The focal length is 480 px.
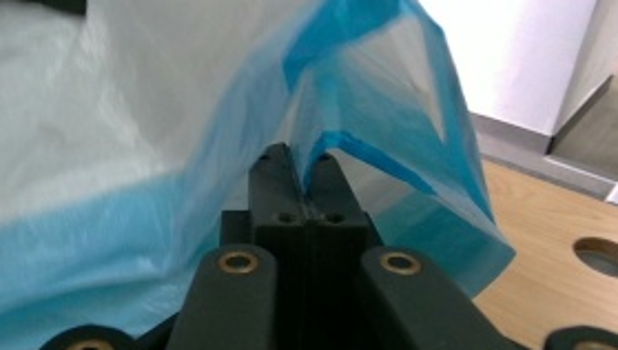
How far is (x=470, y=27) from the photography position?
1.75 metres

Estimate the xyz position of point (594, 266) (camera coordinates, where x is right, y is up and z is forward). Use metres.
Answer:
(0.235, -0.076, 0.436)

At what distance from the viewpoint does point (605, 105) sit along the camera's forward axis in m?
2.17

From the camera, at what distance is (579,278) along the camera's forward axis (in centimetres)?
41.3

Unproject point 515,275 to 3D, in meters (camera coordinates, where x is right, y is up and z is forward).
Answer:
(0.161, -0.080, 0.409)

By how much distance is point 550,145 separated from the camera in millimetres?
1814

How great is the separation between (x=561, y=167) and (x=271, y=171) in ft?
6.06

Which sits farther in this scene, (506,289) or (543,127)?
(543,127)

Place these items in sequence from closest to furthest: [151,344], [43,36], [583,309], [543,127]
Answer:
[151,344]
[43,36]
[583,309]
[543,127]

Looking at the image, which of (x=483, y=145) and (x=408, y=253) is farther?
(x=483, y=145)

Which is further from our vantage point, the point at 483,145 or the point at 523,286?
the point at 483,145

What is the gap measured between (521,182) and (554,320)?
184 mm

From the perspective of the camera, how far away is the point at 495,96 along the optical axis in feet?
6.00

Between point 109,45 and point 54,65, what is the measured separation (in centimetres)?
2.2

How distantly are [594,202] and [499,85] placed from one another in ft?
4.59

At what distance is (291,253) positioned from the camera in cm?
8.1

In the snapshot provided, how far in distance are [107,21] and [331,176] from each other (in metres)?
0.12

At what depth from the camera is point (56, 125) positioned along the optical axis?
0.16m

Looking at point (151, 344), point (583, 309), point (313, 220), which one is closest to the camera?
point (151, 344)

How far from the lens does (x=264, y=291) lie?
0.215 feet

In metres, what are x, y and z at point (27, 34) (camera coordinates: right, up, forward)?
(-0.106, 0.053, 0.167)

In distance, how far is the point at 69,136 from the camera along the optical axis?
160 mm

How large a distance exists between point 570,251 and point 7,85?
440 millimetres
